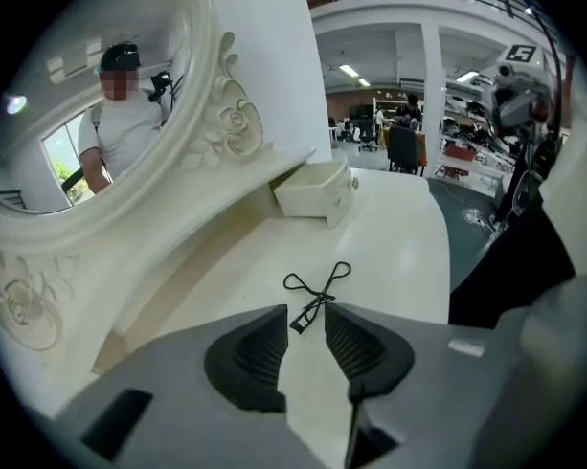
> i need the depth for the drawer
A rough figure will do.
22 cm
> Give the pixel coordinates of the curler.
(321, 293)
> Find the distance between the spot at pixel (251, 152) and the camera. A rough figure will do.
32 cm
